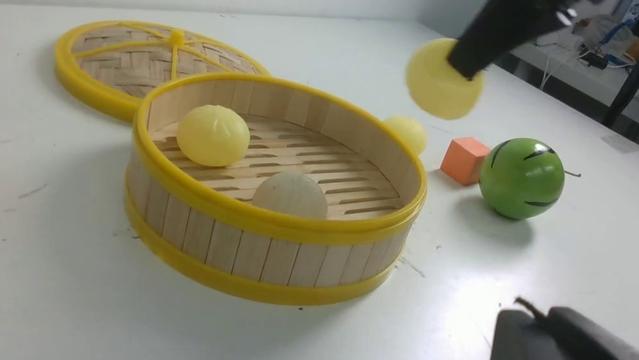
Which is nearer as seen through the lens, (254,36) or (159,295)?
(159,295)

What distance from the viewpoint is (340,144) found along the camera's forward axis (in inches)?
21.36

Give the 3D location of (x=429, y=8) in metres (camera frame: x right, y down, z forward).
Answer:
(0.213, -0.333, 1.155)

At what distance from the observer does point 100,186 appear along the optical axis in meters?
0.433

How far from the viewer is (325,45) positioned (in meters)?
0.868

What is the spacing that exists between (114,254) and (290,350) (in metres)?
0.131

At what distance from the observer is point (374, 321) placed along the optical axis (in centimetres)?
39.4

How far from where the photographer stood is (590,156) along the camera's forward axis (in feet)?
2.575

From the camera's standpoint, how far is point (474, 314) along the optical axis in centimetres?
43.1

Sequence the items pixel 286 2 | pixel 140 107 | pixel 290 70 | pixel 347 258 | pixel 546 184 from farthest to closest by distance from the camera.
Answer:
pixel 286 2
pixel 290 70
pixel 546 184
pixel 140 107
pixel 347 258

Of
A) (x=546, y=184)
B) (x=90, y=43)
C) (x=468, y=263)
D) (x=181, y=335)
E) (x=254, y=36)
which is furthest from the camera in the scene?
(x=254, y=36)

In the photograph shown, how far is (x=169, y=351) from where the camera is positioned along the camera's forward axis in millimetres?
325

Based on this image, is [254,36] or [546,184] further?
[254,36]

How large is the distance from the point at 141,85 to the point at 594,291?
442 mm

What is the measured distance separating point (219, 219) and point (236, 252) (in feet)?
0.083

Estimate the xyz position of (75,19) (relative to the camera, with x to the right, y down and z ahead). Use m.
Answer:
(-0.284, -0.187, 0.687)

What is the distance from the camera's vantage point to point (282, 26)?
0.890 m

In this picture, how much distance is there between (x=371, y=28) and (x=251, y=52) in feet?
1.081

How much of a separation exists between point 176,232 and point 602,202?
509 mm

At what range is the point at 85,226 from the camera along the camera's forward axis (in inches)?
15.44

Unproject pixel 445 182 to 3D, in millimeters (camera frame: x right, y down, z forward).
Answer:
(130, 2, 602)

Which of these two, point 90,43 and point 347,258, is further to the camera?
point 90,43

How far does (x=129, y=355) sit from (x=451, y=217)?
328 mm
